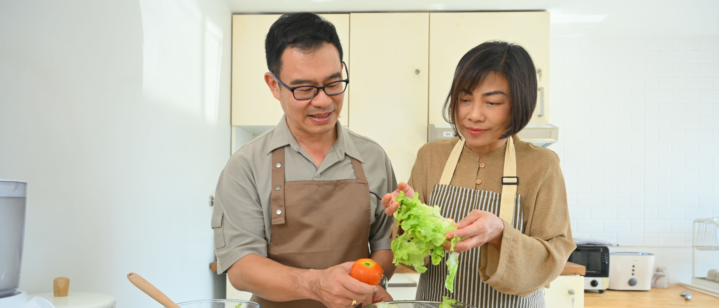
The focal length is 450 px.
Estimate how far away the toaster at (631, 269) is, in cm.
319.9
